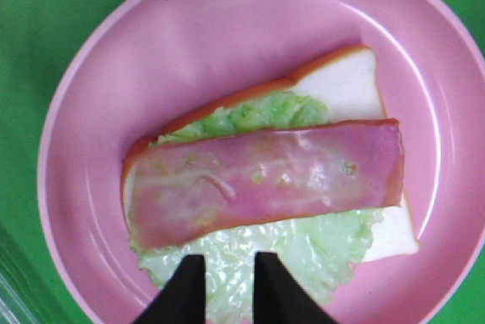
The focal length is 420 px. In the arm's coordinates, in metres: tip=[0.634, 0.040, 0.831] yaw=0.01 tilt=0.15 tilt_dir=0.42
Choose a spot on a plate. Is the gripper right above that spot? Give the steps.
Plate: pixel (213, 47)
Spot straight below the gripper: (204, 200)
Gap right in the picture ≈ 0.006 m
Gap up in the picture ≈ 0.064 m
Picture right, in the arm's axes = (cos(yaw), sin(yaw)) = (cos(0.01), sin(0.01)) = (1.000, 0.010)
Picture up, in the arm's axes = (-sin(yaw), cos(yaw)) = (-0.010, 1.000)
Move = gap right × picture right + gap up × picture up = 0.006 × (1.000, 0.010) + 0.064 × (-0.010, 1.000) = (0.005, 0.064) m
New position = tip + move = (0.634, 0.040) + (0.005, 0.064) = (0.639, 0.104) m
Length of the move = √(0.005² + 0.064²) = 0.064 m
Lined up (within 0.02 m)? 0.064 ≥ 0.02, so no
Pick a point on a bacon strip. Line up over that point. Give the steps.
Bacon strip: pixel (267, 183)
Spot straight below the gripper: (204, 200)
Gap right in the picture ≈ 0.027 m
Gap up in the picture ≈ 0.008 m
Picture right, in the arm's axes = (cos(yaw), sin(yaw)) = (cos(0.01), sin(0.01)) = (1.000, 0.010)
Picture up, in the arm's axes = (-sin(yaw), cos(yaw)) = (-0.010, 1.000)
Move = gap right × picture right + gap up × picture up = 0.027 × (1.000, 0.010) + 0.008 × (-0.010, 1.000) = (0.027, 0.008) m
New position = tip + move = (0.634, 0.040) + (0.027, 0.008) = (0.661, 0.048) m
Length of the move = √(0.027² + 0.008²) = 0.028 m
Lined up to begin with (within 0.02 m)? 0.028 ≥ 0.02, so no
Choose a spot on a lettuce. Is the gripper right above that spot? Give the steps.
Lettuce: pixel (297, 247)
Spot straight below the gripper: (204, 200)
Gap right in the picture ≈ 0.045 m
Gap up in the picture ≈ -0.026 m
Picture right, in the arm's axes = (cos(yaw), sin(yaw)) = (cos(0.01), sin(0.01)) = (1.000, 0.010)
Picture up, in the arm's axes = (-sin(yaw), cos(yaw)) = (-0.010, 1.000)
Move = gap right × picture right + gap up × picture up = 0.045 × (1.000, 0.010) + (-0.026) × (-0.010, 1.000) = (0.045, -0.026) m
New position = tip + move = (0.634, 0.040) + (0.045, -0.026) = (0.679, 0.014) m
Length of the move = √(0.045² + (-0.026)²) = 0.052 m
Lined up (within 0.02 m)? 0.052 ≥ 0.02, so no
